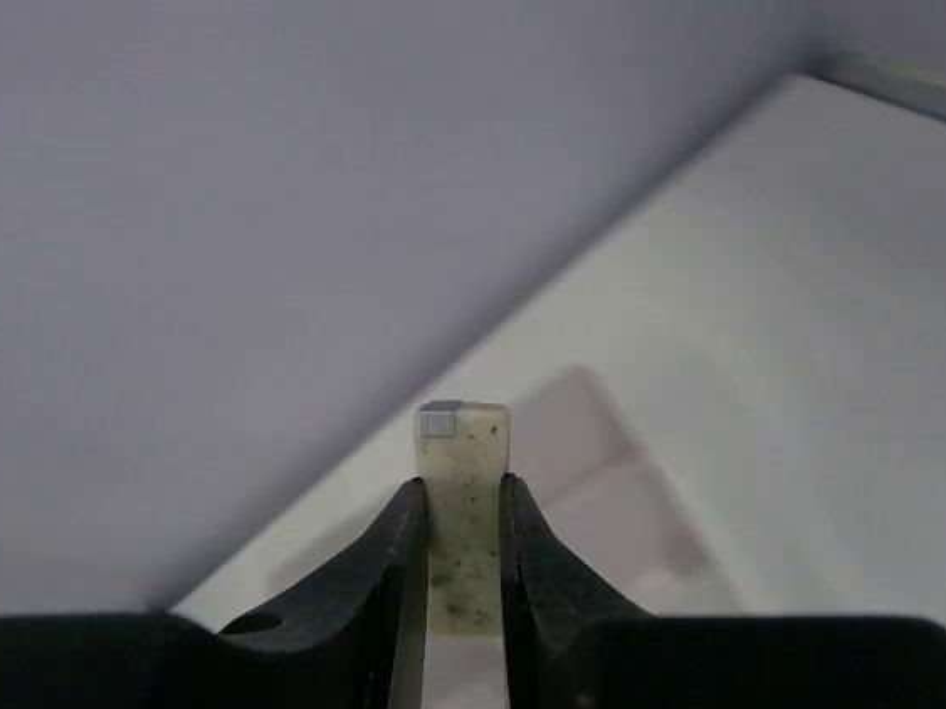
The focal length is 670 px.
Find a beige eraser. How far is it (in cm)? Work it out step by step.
Position in the image: (462, 437)
Edges: (462, 402), (462, 634)
Apparent size = 634 - 402 = 232 px
Actual size ~ 4.9 cm
Depth = focal length * actual size / apparent size = 670 * 4.9 / 232 = 14.2 cm
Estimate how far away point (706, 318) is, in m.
0.431
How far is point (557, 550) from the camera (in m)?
0.101
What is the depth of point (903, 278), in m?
0.379
